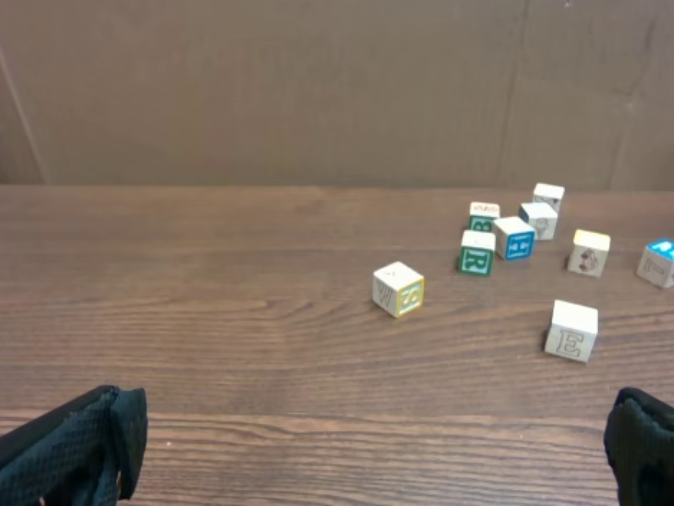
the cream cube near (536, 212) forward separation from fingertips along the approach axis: 386 millimeters
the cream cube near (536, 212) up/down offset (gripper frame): down by 109 millimeters
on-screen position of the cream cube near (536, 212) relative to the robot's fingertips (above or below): above
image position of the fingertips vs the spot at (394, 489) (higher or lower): higher
